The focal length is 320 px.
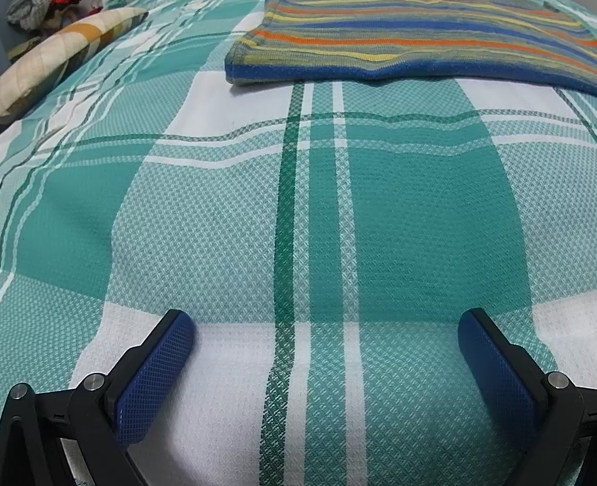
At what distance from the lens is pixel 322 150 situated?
0.425ft

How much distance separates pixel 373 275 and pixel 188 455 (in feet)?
0.27

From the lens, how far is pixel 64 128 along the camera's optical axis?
19.3 cm

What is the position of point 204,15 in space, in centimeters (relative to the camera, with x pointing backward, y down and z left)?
(-32.8, -30.0, 13.5)

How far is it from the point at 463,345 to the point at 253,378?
0.215 feet

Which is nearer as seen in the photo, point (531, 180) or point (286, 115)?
point (531, 180)

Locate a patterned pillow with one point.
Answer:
[48,65]

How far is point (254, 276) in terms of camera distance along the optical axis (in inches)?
4.05

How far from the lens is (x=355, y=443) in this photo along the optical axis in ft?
0.24

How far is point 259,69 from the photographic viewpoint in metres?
0.17

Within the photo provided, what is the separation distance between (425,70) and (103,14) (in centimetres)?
58.3

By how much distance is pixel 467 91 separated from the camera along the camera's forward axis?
0.464 ft

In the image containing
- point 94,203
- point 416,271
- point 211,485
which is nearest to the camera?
point 211,485

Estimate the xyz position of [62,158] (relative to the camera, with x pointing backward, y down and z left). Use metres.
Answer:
(-0.157, -0.051, 0.156)

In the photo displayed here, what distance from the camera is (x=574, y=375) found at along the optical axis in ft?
0.21

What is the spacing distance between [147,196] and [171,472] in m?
0.11

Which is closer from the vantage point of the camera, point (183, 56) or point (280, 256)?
point (280, 256)

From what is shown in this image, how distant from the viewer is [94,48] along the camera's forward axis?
33.3 cm
